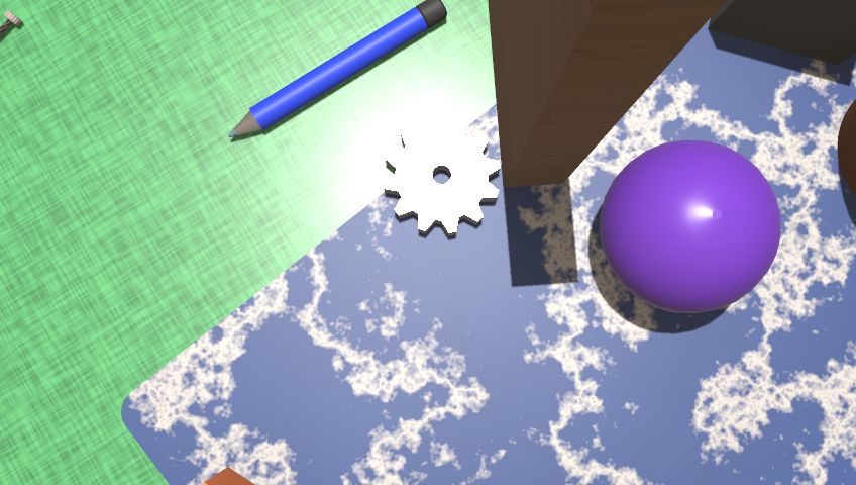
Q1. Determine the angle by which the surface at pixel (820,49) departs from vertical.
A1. 0°.

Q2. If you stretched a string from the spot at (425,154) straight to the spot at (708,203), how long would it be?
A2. 117 mm.

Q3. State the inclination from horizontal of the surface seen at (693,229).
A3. 16°.

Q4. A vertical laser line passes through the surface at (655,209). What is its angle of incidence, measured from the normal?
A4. 36°.

